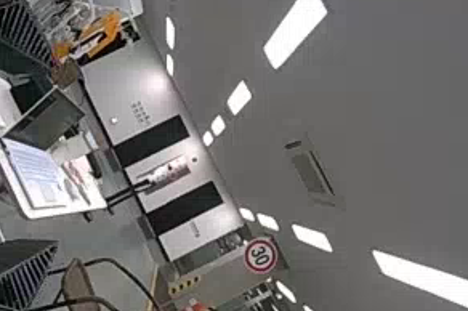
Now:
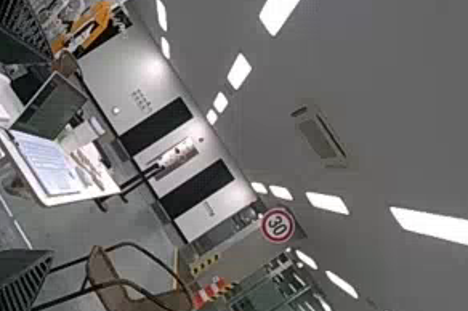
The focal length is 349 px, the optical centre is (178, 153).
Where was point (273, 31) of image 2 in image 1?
[276, 64]
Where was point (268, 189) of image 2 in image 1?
[255, 217]
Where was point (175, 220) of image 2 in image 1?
[159, 237]
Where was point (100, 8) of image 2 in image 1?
[109, 21]
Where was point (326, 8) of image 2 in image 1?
[328, 50]
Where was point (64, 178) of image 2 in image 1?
[52, 190]
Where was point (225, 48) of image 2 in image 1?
[228, 74]
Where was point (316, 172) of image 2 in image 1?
[305, 206]
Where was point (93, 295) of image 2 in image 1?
[65, 310]
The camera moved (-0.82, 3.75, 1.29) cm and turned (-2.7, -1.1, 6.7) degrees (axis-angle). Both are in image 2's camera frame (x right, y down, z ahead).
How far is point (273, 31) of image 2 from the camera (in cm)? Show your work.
Match in image 1: (276, 64)
Lens distortion: small
With the camera's turn undone = (276, 64) rotated by (2.7, 1.1, -6.7) degrees = (272, 34)
Disparity in y = 34 − 31 = 3 px, too small to triangulate
Depth ≈ 357.8 cm
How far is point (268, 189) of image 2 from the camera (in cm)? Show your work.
Match in image 1: (255, 217)
Lens distortion: small
With the camera's turn undone = (255, 217) rotated by (2.7, 1.1, -6.7) degrees = (267, 191)
Disparity in y = 191 − 189 = 2 px, too small to triangulate
Depth ≈ 836.3 cm
